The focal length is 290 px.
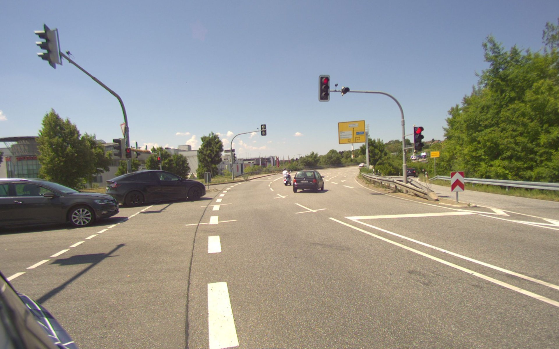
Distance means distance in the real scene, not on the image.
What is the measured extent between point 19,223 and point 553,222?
47.8 ft

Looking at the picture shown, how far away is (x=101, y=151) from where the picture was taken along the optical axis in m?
40.3

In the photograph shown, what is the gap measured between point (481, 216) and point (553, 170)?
10223mm

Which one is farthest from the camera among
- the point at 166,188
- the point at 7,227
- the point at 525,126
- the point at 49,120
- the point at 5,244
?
the point at 49,120

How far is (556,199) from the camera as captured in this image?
12963 millimetres

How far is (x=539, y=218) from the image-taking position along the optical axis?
29.1 ft

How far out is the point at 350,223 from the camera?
26.7 ft

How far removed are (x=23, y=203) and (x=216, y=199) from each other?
31.0 ft

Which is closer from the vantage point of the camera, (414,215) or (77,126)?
(414,215)

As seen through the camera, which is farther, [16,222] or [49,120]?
[49,120]

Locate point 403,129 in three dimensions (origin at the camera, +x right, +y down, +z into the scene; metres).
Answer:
(7.19, -2.38, 16.23)

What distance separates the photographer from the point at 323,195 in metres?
18.7

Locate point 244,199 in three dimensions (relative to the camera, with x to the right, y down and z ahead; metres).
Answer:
(-1.76, 1.46, 16.69)

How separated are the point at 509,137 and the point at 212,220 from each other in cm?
1859

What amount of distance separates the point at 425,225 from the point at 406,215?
5.77 ft

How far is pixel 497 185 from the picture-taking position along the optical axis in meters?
17.3

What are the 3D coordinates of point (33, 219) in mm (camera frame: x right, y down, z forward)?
(-6625, 1220, 7951)

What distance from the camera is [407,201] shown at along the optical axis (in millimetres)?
13729

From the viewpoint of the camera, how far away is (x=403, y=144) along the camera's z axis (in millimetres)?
16278

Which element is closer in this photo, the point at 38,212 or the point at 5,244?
the point at 5,244

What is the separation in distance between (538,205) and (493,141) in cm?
855

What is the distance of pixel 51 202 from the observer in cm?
818

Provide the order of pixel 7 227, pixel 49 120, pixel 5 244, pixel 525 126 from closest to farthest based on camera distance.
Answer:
pixel 5 244
pixel 7 227
pixel 525 126
pixel 49 120
